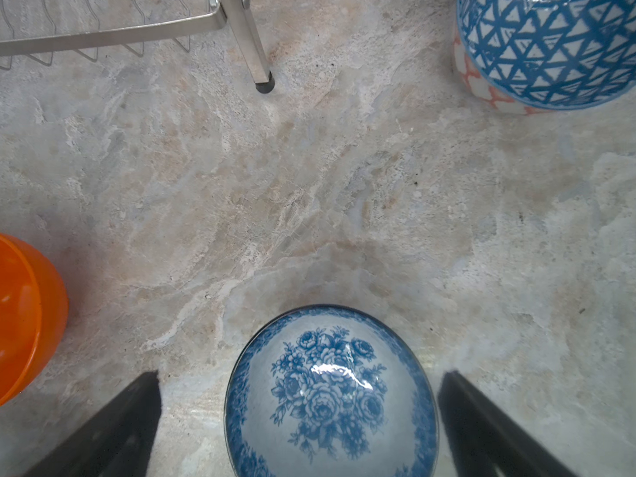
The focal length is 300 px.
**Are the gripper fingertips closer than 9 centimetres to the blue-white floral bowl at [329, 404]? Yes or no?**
No.

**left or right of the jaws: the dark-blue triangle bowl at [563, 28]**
Easy: right.

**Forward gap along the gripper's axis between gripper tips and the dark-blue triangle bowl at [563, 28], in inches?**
Estimated 7.2 inches.

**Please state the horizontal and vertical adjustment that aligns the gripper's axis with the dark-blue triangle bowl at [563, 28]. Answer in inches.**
You'd move 7.5 inches to the right and 4.2 inches up.

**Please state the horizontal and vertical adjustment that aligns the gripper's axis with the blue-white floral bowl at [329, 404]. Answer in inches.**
The alignment correction needed for the blue-white floral bowl at [329, 404] in the gripper's frame is 0.9 inches to the right and 4.5 inches down.

